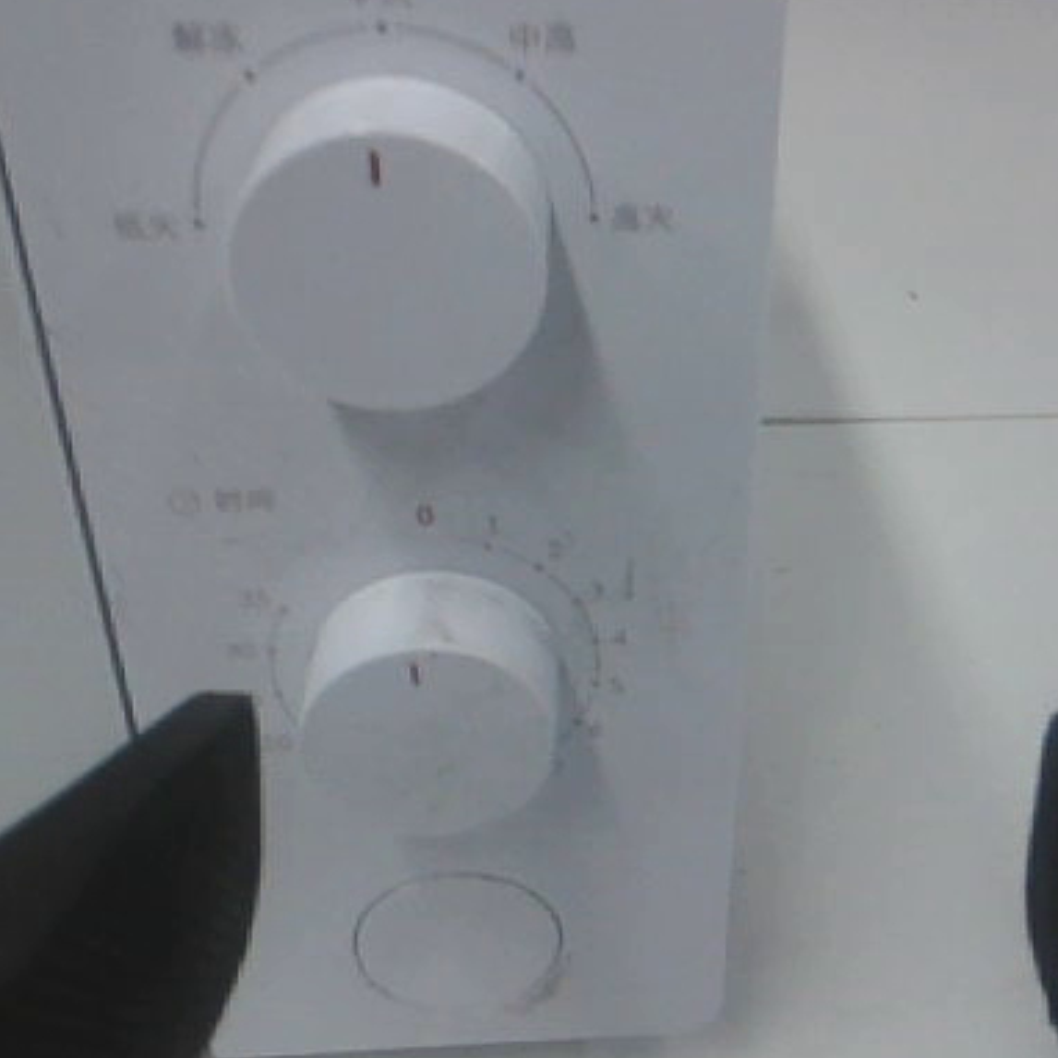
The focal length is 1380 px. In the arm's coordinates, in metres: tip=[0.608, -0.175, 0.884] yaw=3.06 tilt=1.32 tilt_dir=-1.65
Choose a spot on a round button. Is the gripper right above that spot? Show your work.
Round button: pixel (458, 940)
Spot straight below the gripper: below the picture
Gap right in the picture ≈ -0.032 m
Gap up in the picture ≈ 0.066 m
Picture right, in the arm's axes = (cos(yaw), sin(yaw)) = (cos(3.06), sin(3.06)) = (-0.997, 0.082)
Picture up, in the arm's axes = (-sin(yaw), cos(yaw)) = (-0.082, -0.997)
Move = gap right × picture right + gap up × picture up = -0.032 × (-0.997, 0.082) + 0.066 × (-0.082, -0.997) = (0.026, -0.068) m
New position = tip + move = (0.608, -0.175) + (0.026, -0.068) = (0.634, -0.243) m
Length of the move = √(0.026² + (-0.068)²) = 0.073 m
Lined up (within 0.02 m)? 0.073 ≥ 0.02, so no
